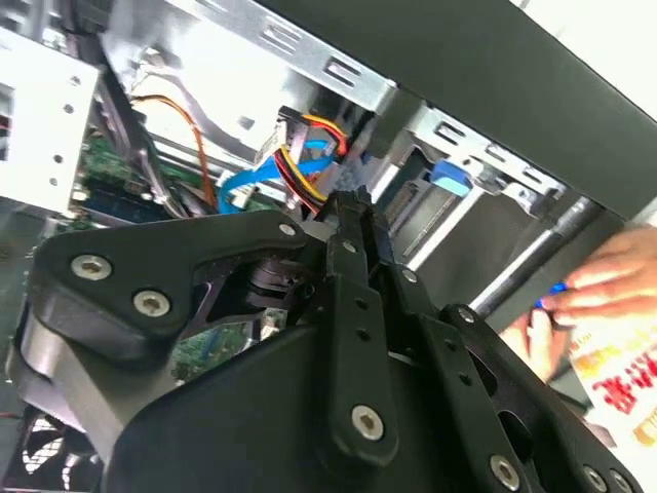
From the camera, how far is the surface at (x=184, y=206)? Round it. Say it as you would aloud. Ten inches
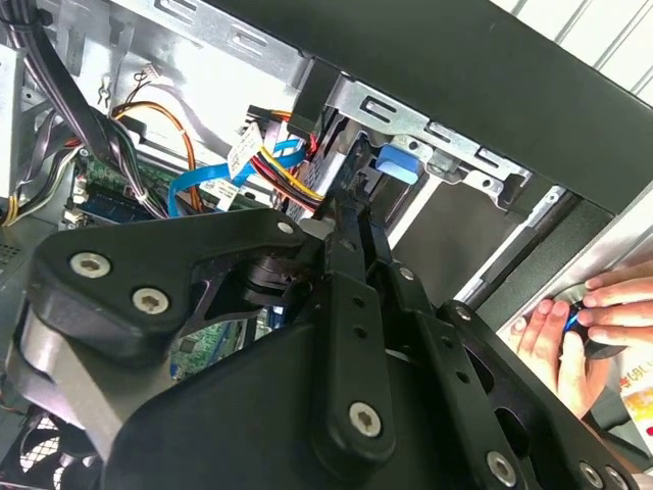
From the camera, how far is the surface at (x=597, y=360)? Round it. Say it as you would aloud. Sixteen inches
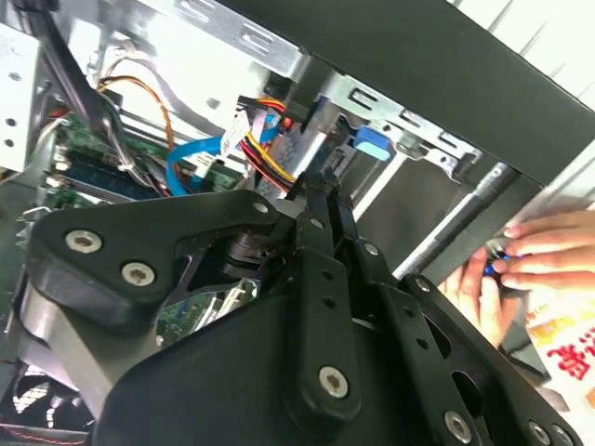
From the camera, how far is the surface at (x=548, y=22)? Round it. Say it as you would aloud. Twelve inches
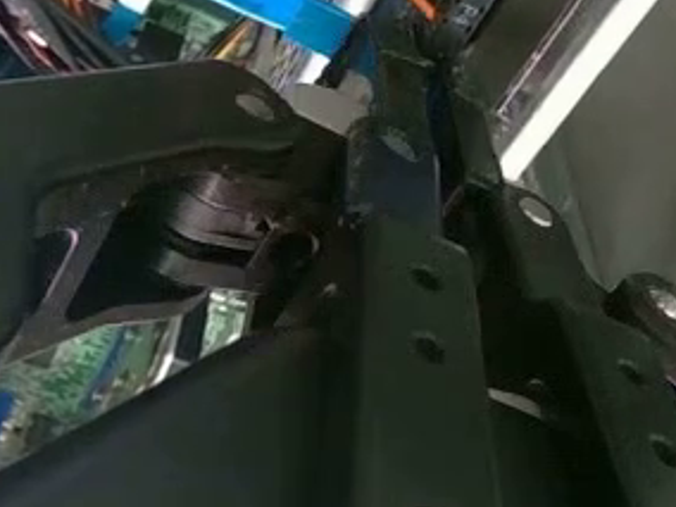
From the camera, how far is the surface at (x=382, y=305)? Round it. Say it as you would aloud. Three inches
